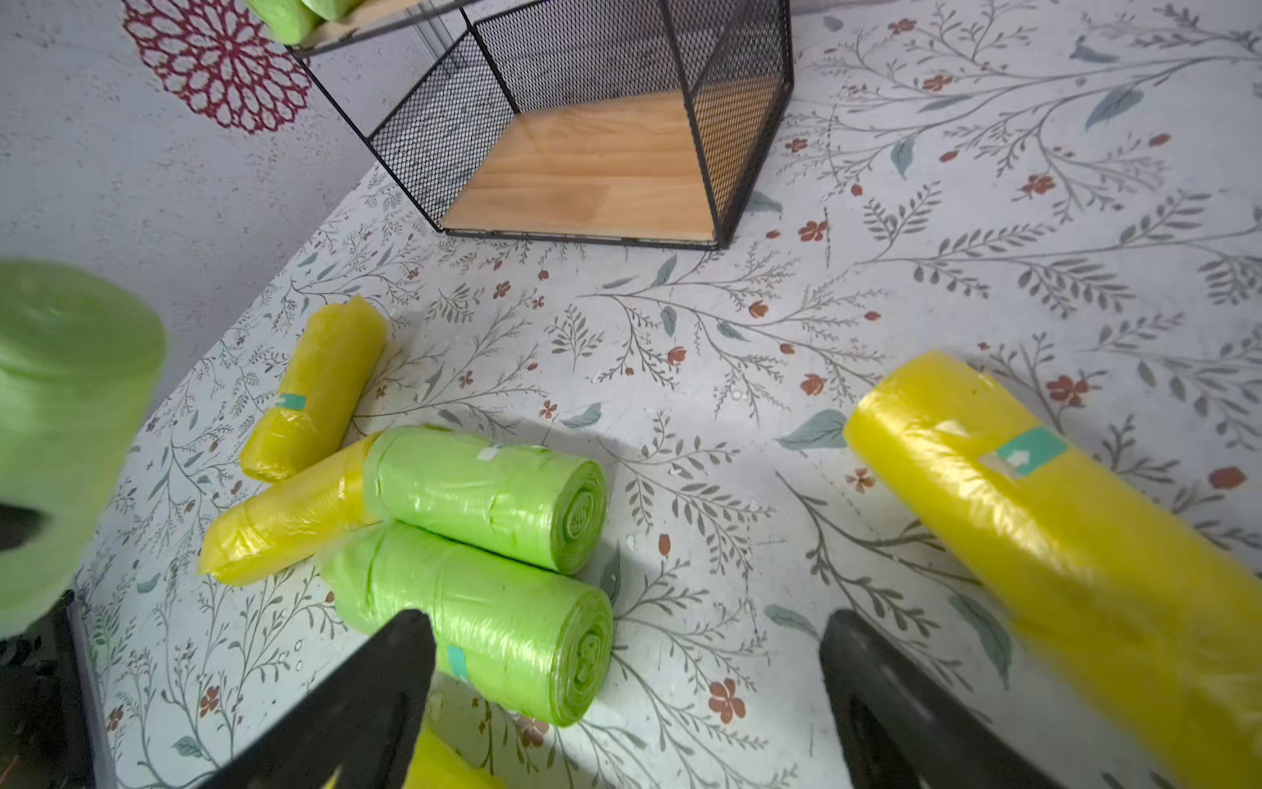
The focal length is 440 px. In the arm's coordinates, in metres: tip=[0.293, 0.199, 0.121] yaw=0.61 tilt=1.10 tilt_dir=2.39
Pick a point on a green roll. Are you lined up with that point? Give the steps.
Green roll: pixel (523, 622)
Going straight down, the gripper lands at: (731, 672)
Error right in the picture ≈ -0.070 m
Error up in the picture ≈ 0.013 m
Picture right, in the arm's axes = (cos(yaw), sin(yaw)) = (cos(0.61), sin(0.61)) = (0.820, 0.573)
Picture up, in the arm's axes = (-sin(yaw), cos(yaw)) = (-0.573, 0.820)
Move = error right × picture right + error up × picture up = -0.070 × (0.820, 0.573) + 0.013 × (-0.573, 0.820) = (-0.065, -0.029) m
New position = tip + move = (0.293, 0.199) + (-0.065, -0.029) = (0.228, 0.170) m
Length of the move = √((-0.065)² + (-0.029)²) = 0.071 m
Lined up (within 0.02 m)? 0.071 ≥ 0.02, so no
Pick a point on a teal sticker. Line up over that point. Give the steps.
Teal sticker: pixel (1036, 448)
Going straight down, the gripper lands at: (731, 672)
Error right in the picture ≈ 0.112 m
Error up in the picture ≈ 0.054 m
Picture right, in the arm's axes = (cos(yaw), sin(yaw)) = (cos(0.61), sin(0.61)) = (0.820, 0.573)
Picture up, in the arm's axes = (-sin(yaw), cos(yaw)) = (-0.573, 0.820)
Move = error right × picture right + error up × picture up = 0.112 × (0.820, 0.573) + 0.054 × (-0.573, 0.820) = (0.061, 0.108) m
New position = tip + move = (0.293, 0.199) + (0.061, 0.108) = (0.354, 0.307) m
Length of the move = √(0.061² + 0.108²) = 0.124 m
Lined up before moving (within 0.02 m)? 0.124 ≥ 0.02, so no
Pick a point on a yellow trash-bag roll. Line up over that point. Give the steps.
Yellow trash-bag roll: pixel (300, 431)
Going straight down, the gripper lands at: (731, 672)
Error right in the picture ≈ -0.275 m
Error up in the picture ≈ 0.135 m
Picture right, in the arm's axes = (cos(yaw), sin(yaw)) = (cos(0.61), sin(0.61)) = (0.820, 0.573)
Picture up, in the arm's axes = (-sin(yaw), cos(yaw)) = (-0.573, 0.820)
Move = error right × picture right + error up × picture up = -0.275 × (0.820, 0.573) + 0.135 × (-0.573, 0.820) = (-0.303, -0.047) m
New position = tip + move = (0.293, 0.199) + (-0.303, -0.047) = (-0.010, 0.152) m
Length of the move = √((-0.303)² + (-0.047)²) = 0.307 m
Lined up before moving (within 0.02 m)? 0.307 ≥ 0.02, so no
